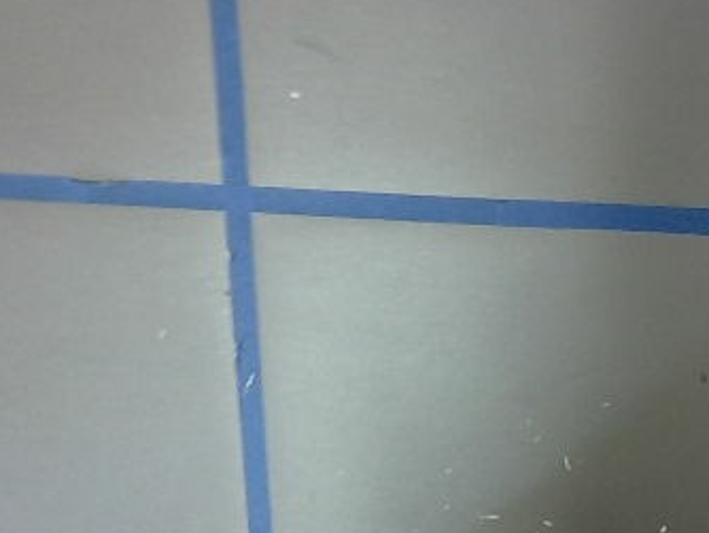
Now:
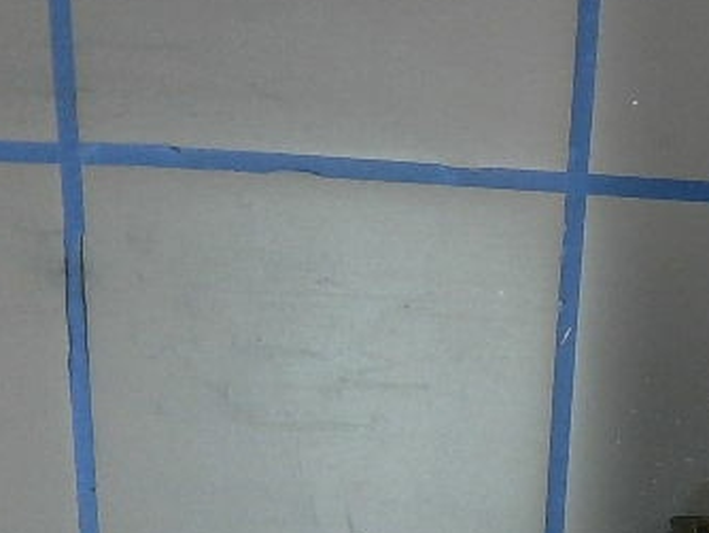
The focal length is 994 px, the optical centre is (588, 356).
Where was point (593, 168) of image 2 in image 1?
[254, 180]
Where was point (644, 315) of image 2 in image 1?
[339, 359]
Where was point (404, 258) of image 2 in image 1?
[40, 291]
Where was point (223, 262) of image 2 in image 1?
out of view
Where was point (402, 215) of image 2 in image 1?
[29, 240]
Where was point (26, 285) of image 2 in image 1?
out of view
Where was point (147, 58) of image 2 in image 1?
out of view
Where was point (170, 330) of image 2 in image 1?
out of view
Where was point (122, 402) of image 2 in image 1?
out of view
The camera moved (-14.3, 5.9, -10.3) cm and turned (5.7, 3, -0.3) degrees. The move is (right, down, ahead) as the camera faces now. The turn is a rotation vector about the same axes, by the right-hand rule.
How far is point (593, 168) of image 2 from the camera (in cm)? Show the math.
Same point in image 1: (254, 180)
Lens distortion: small
Corrected for the turn = (254, 180) rotated by (-5.7, -3, 0.3) degrees = (200, 276)
Shift in x = 200 - 593 = -393 px
Pixels from centre = 200 - 588 = -388 px
Depth = (focal length · move right - pixels from centre · move ahead) / shift = (994 · (-14.3) - (-388) · (-10.3)) / (-393) = (-14214.2 - 3996.4) / (-393) = -18210.6 / (-393) = 46.3 cm
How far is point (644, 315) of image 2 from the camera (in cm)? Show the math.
Same point in image 1: (339, 359)
Lens distortion: small
Corrected for the turn = (339, 359) rotated by (-5.7, -3, 0.3) degrees = (281, 458)
Shift in x = 281 - 644 = -363 px
Pixels from centre = 281 - 588 = -307 px
Depth = (focal length · move right - pixels from centre · move ahead) / shift = (994 · (-14.3) - (-307) · (-10.3)) / (-363) = (-14214.2 - 3162.1) / (-363) = -17376.3 / (-363) = 47.9 cm
